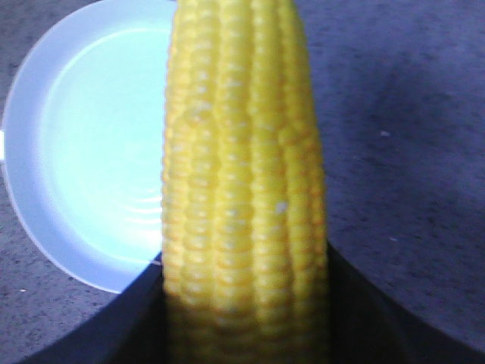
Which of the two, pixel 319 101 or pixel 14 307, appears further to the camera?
pixel 14 307

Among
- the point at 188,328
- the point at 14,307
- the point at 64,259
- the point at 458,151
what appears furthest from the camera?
the point at 14,307

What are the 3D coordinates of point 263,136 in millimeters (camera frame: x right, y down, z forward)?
(5, -8, 86)

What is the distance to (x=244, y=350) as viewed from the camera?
8.0cm

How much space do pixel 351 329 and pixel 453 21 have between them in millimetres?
206

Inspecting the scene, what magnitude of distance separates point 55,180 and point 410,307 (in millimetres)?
237

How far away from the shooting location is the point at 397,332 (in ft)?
0.225

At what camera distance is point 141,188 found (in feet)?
0.802

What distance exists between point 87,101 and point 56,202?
72 millimetres

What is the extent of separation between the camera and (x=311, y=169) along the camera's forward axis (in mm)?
91

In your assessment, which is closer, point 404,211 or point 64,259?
point 404,211

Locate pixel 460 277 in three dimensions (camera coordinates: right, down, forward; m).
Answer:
(0.119, 0.056, 0.204)

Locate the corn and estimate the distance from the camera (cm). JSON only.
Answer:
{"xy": [242, 190], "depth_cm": 8.4}

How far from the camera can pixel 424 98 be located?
0.213 m

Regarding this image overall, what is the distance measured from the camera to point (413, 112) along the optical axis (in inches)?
8.40

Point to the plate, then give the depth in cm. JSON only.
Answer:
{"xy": [83, 159], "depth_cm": 25.5}

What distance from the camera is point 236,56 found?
0.290 feet

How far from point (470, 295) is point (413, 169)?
0.074 m

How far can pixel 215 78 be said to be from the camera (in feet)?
0.290
